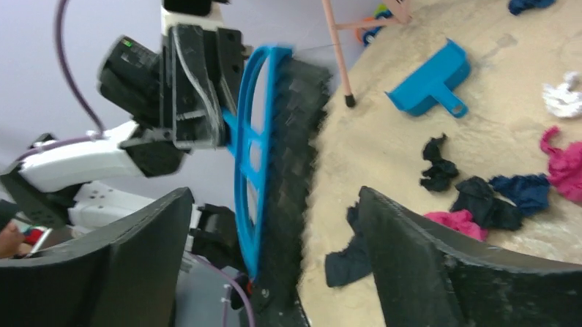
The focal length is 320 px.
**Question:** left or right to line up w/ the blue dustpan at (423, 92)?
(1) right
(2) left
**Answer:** (1)

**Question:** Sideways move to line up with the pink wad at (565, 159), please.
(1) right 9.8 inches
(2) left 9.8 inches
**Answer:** (1)

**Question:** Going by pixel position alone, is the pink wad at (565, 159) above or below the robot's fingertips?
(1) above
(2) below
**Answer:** (1)

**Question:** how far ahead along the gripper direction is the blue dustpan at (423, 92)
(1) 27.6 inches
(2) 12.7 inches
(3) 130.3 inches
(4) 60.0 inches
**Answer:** (2)

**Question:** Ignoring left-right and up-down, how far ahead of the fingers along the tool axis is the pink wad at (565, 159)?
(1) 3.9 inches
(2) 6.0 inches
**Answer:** (1)

